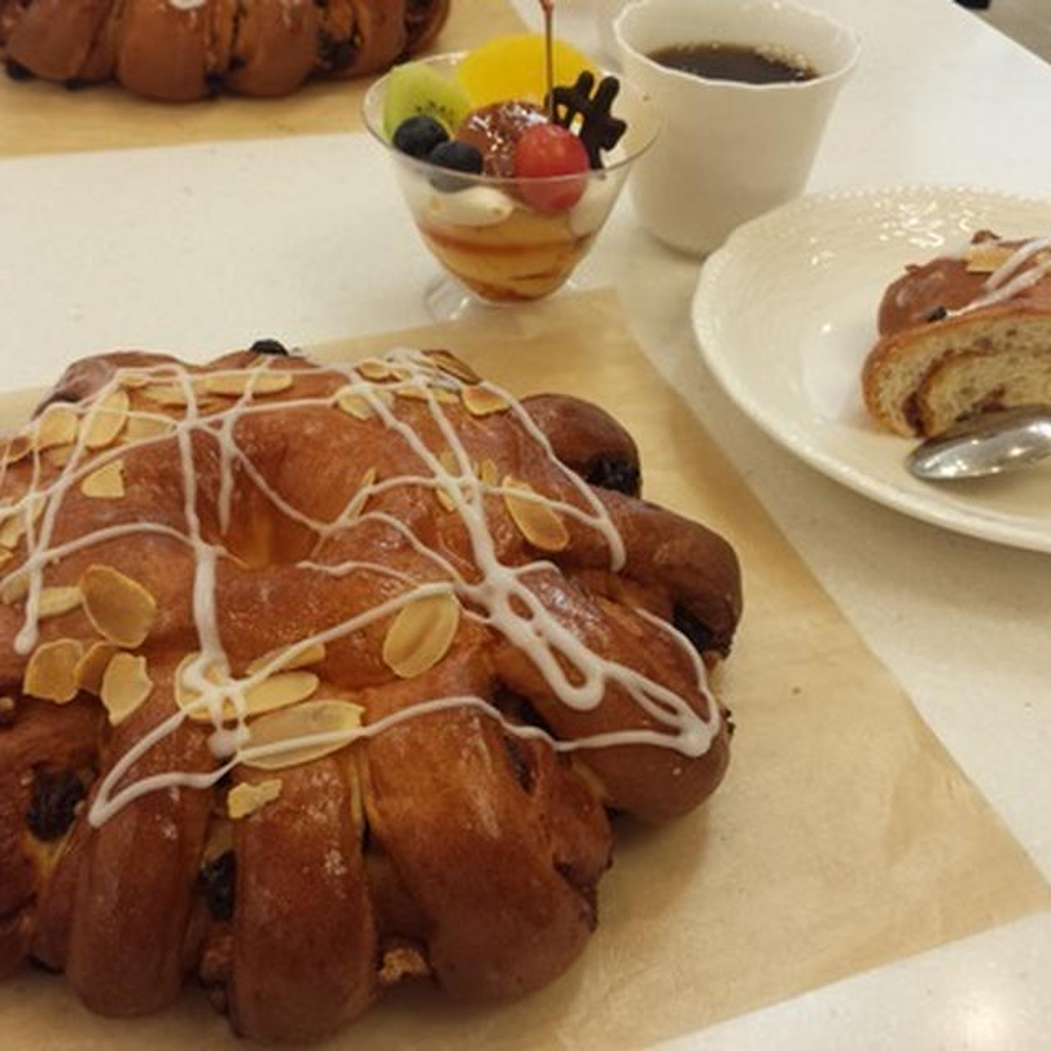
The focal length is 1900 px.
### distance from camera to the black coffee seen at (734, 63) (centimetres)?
61.8 cm.

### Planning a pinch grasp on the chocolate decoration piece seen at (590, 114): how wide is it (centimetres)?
2.1 cm.

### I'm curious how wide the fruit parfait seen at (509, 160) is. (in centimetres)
7.7 cm.

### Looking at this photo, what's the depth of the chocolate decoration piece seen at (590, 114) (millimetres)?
566 mm.

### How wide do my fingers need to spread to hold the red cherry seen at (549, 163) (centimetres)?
2.1 cm.

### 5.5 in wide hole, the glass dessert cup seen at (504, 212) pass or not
Yes.

